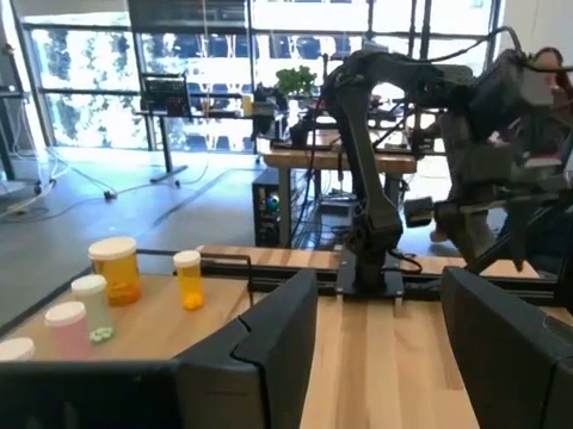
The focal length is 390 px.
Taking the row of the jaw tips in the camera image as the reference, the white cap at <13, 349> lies below it.
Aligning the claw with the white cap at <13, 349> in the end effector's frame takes 24 cm left and 12 cm down.
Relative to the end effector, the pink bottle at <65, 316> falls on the left.
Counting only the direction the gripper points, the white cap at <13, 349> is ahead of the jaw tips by 12 cm.
